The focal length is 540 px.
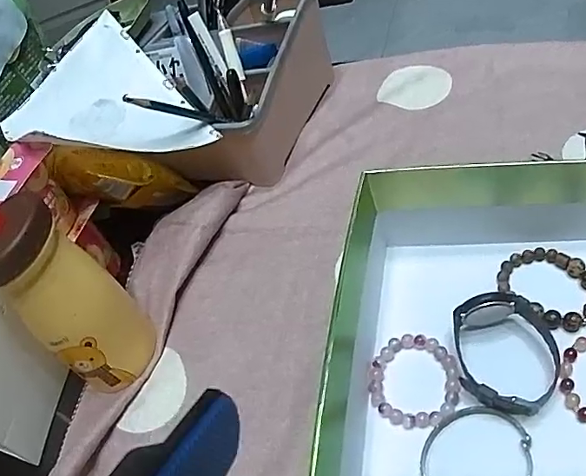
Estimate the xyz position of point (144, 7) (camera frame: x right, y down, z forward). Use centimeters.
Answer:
(-16.2, -22.4, 49.0)

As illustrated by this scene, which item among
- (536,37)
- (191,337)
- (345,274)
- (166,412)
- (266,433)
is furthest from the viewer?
(536,37)

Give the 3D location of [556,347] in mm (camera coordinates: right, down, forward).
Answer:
(139, 60, 256)

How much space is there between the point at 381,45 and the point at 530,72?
3.458ft

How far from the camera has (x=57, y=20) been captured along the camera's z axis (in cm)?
254.5

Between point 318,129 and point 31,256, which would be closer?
point 31,256

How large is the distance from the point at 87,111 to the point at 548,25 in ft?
4.276

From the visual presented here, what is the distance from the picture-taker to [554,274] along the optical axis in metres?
0.306

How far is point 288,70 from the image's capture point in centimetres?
44.4

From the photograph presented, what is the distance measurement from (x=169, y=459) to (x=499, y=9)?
1.611 meters

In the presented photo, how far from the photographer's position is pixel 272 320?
35.9cm

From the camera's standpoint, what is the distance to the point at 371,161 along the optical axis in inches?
16.91

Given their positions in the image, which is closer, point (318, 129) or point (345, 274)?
point (345, 274)

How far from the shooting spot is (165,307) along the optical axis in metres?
0.385

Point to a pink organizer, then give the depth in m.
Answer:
(288, 108), 0.456 m

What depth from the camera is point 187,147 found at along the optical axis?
39.3cm

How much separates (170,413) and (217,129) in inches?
8.34

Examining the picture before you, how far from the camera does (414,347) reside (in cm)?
30.8
